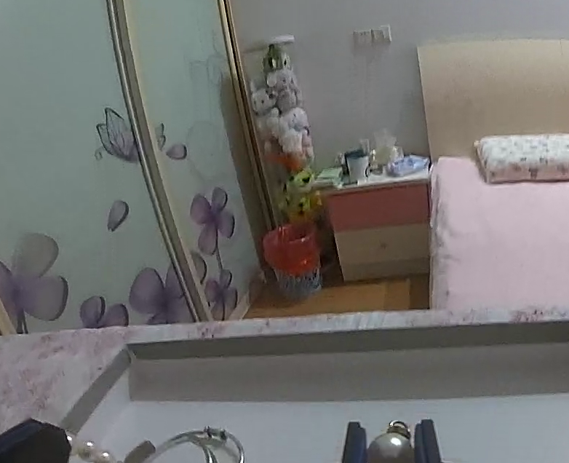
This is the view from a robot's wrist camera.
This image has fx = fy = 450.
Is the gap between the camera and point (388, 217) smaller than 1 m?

no

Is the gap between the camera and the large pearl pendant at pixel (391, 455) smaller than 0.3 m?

yes

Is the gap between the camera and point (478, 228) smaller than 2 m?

yes

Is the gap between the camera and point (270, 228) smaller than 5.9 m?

yes

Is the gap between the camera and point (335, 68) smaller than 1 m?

no

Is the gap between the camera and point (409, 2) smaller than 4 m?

yes

